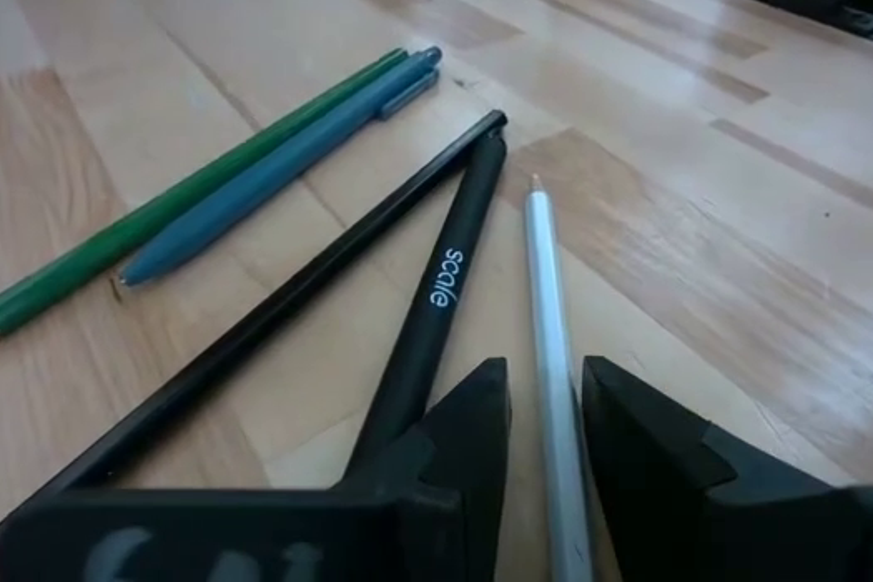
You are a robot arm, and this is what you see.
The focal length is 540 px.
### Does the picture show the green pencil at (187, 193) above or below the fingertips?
In the picture, the green pencil at (187, 193) is above the fingertips.

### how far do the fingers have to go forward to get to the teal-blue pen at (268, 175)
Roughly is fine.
4 centimeters from the fingertips.

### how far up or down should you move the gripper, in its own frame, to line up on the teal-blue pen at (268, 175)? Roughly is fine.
For the arm to point straight at the teal-blue pen at (268, 175), its up/down shift in the gripper frame is 4 centimeters up.

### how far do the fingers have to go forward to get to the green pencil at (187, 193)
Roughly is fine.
3 centimeters from the fingertips.

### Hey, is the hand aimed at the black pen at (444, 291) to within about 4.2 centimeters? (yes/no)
yes

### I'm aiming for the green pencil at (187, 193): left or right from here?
That's left.

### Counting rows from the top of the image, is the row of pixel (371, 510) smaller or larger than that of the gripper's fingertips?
The row number is larger for pixel (371, 510).

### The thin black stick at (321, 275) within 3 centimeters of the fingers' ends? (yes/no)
no

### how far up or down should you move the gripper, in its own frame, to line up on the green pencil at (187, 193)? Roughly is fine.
The TCP, moving up or down in the gripper's frame to center on the green pencil at (187, 193), needs to go 3 centimeters up.

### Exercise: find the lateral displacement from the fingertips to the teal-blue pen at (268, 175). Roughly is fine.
Roughly 7 centimeters left for the teal-blue pen at (268, 175).

